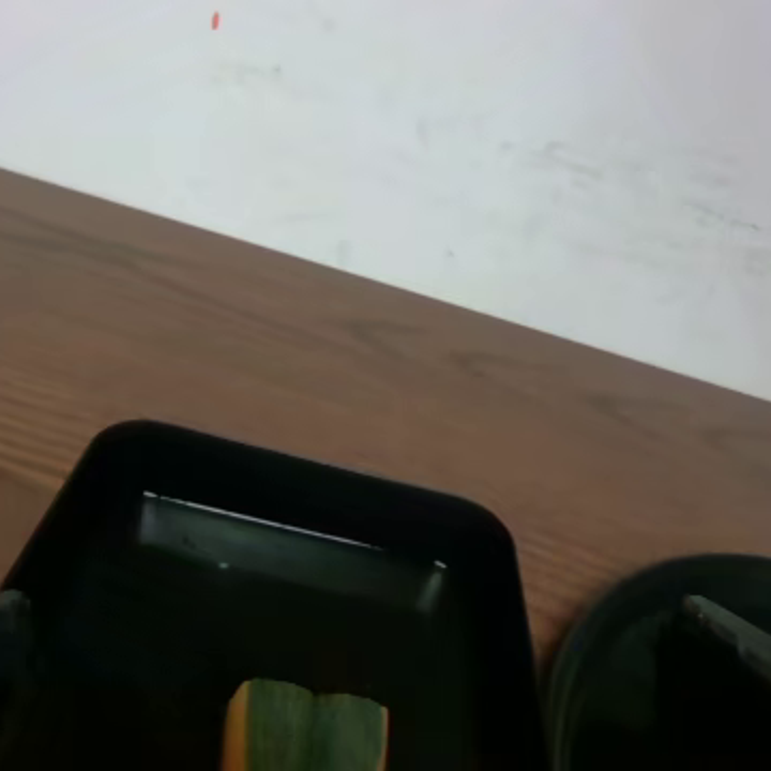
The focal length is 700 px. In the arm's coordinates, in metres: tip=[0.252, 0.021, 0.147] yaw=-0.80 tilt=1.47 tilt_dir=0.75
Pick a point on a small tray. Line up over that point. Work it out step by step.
Small tray: at (230, 564)
Spot straight below the gripper: below the image
Offset right in the image ≈ -0.011 m
Offset up in the image ≈ 0.155 m
Image right, in the arm's axes = (cos(yaw), sin(yaw)) = (cos(-0.80), sin(-0.80)) = (0.697, -0.717)
Image up, in the arm's axes = (-sin(yaw), cos(yaw)) = (0.717, 0.697)
Move = offset right · image right + offset up · image up = -0.011 · (0.697, -0.717) + 0.155 · (0.717, 0.697) = (0.103, 0.116) m
Target = tip + move = (0.252, 0.021) + (0.103, 0.116) = (0.355, 0.137) m
Length of the move = √(0.103² + 0.116²) = 0.155 m
Lined up to begin with (within 0.02 m)? 0.155 ≥ 0.02, so no
